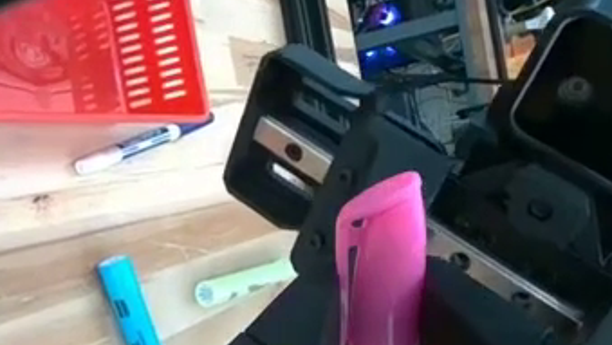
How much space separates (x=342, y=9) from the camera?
741 millimetres

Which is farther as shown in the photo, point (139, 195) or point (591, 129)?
point (139, 195)

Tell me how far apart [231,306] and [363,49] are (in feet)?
5.246

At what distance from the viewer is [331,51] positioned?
0.670 m

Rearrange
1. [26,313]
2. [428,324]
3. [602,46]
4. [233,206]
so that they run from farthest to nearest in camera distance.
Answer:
1. [233,206]
2. [26,313]
3. [602,46]
4. [428,324]

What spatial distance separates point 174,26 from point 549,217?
11.32 inches

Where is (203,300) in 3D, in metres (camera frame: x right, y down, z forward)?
(-0.073, 0.092, 0.421)

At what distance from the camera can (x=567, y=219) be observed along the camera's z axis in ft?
0.494

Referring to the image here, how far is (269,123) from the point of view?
0.610 ft

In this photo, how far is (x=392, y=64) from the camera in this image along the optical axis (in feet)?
7.704

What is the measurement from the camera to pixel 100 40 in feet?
1.252

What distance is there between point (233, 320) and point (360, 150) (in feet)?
1.062

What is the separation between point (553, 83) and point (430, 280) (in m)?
0.087

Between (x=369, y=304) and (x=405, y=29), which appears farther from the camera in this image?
(x=405, y=29)

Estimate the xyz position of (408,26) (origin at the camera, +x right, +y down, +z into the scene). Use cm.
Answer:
(32.8, -46.3, 185.3)

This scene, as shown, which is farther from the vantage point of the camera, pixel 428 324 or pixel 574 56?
pixel 574 56

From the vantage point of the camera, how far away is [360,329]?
98 millimetres

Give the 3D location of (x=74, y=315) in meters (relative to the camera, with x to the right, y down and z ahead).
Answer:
(-0.129, 0.080, 0.329)

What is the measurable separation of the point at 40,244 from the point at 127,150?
0.083 metres

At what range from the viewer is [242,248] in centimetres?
48.1

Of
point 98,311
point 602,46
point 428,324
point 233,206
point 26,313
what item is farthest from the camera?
point 233,206

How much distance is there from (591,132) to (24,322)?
0.919 ft

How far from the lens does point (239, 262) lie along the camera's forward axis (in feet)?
1.550
